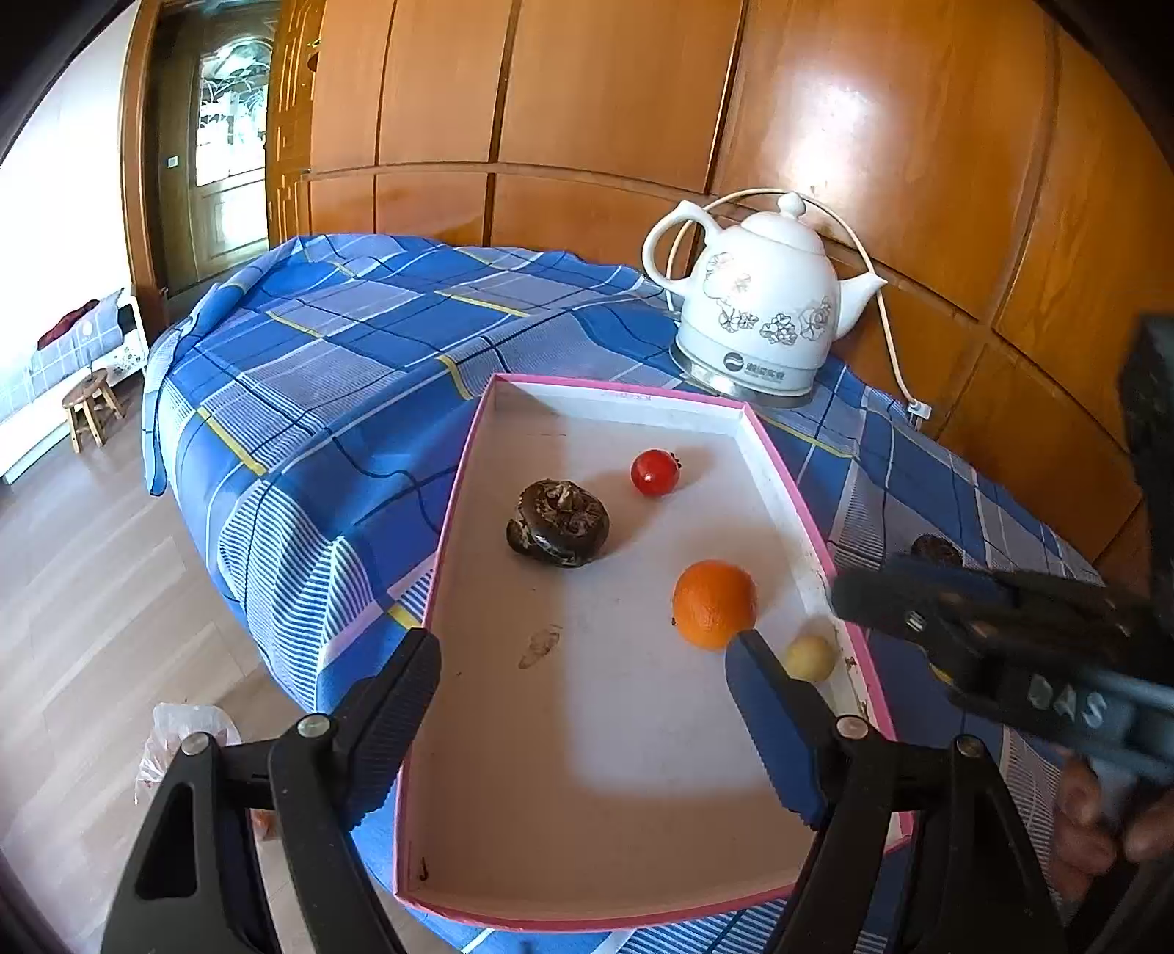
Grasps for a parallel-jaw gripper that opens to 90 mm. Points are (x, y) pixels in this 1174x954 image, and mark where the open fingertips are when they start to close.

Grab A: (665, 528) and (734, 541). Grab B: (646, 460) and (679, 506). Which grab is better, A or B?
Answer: B

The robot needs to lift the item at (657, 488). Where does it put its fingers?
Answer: [[619, 473], [685, 486]]

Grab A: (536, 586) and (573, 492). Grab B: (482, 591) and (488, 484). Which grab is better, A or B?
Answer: A

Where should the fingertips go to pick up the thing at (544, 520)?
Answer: [[516, 481], [608, 596]]

